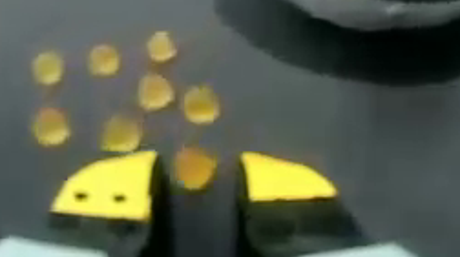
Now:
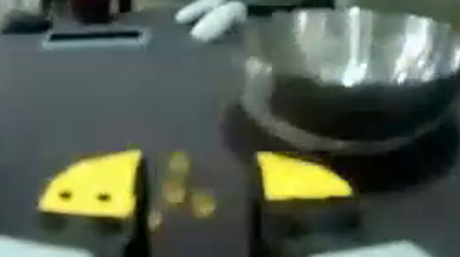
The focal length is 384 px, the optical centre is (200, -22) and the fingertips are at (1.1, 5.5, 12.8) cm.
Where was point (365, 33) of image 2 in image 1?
out of view
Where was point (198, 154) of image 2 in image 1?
[186, 37]
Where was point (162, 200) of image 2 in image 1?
[143, 108]
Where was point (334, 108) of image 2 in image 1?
out of view
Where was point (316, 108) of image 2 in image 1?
out of view
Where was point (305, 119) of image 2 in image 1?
out of view
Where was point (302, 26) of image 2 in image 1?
out of view
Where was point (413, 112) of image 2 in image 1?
out of view
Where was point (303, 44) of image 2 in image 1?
out of view
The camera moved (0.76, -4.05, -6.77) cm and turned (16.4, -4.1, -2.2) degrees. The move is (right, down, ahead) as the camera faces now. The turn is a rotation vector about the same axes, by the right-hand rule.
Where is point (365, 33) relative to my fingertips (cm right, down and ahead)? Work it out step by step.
Match in image 1: out of view, so can't triangulate
Depth ~ 35.0 cm
Right of the camera ~ 16.3 cm
Down from the camera ~ 5.4 cm
From the fingertips = (right, down, depth) - fingertips = (16.3, 5.4, 35.0) - (1.1, 5.5, 12.8) = (15.2, -0.1, 22.2) cm
Between the fingers? no
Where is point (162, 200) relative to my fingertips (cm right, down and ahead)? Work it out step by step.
Match in image 1: (143, 108)
Lens distortion: too large to triangulate
Depth ~ 21.7 cm
Right of the camera ~ -2.4 cm
Down from the camera ~ 14.4 cm
From the fingertips = (right, down, depth) - fingertips = (-2.4, 14.4, 21.7) - (1.1, 5.5, 12.8) = (-3.5, 8.9, 8.9) cm
Between the fingers? no
